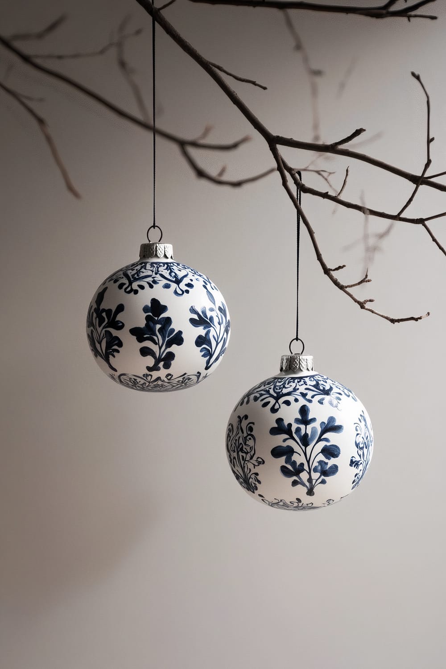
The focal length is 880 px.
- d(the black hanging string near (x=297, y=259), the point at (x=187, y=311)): 81 mm.
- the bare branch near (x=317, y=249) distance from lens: 464 mm.
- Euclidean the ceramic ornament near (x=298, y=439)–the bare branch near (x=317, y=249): 100 mm.
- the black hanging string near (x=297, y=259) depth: 492 mm.
